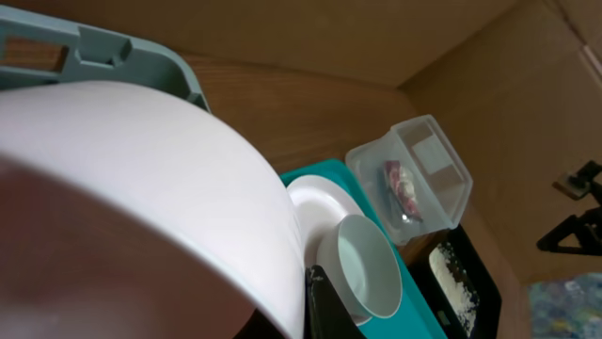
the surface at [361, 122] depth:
67.4 cm
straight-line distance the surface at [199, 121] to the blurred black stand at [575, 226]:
55.9 cm
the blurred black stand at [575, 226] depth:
43.7 cm
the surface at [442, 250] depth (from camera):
64.4 cm
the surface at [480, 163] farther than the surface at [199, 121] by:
97.0 cm
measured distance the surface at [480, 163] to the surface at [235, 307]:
114.5 cm
